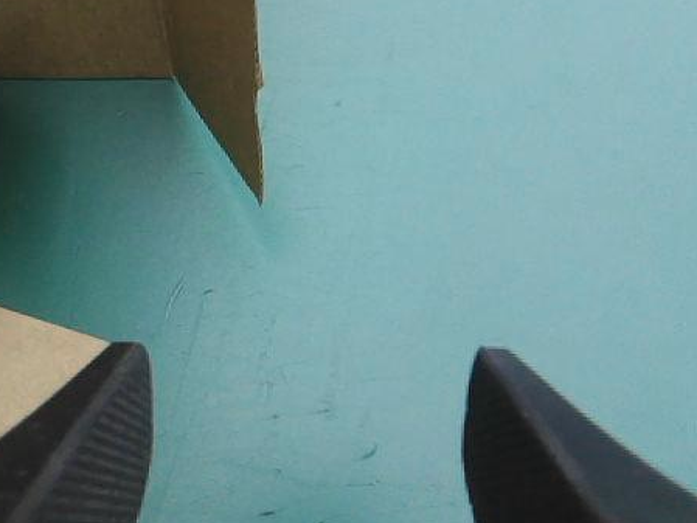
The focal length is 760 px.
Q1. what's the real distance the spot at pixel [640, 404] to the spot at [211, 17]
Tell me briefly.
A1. Estimated: 225 mm.

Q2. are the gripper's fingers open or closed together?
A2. they're open, with a clear gap between them.

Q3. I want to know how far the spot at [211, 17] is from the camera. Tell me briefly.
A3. Close to 273 mm.

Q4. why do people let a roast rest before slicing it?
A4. resting helps the meat hold on to its juices when it's cut.

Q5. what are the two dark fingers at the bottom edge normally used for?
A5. they're normally used for gripping and picking things up.

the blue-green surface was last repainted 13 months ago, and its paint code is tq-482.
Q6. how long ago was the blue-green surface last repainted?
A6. 13 months ago

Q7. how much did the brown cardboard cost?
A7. i can't tell what it cost from a photo.

